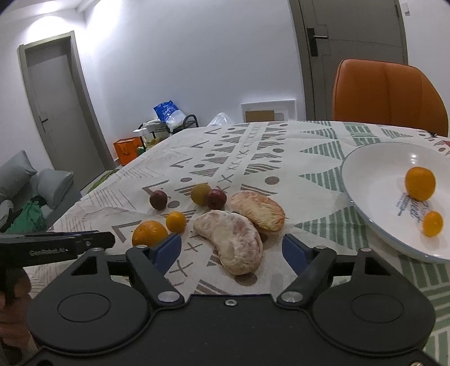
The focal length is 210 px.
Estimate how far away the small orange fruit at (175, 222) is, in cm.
24.0
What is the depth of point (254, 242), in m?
0.18
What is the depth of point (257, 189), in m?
0.27
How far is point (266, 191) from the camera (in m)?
0.26
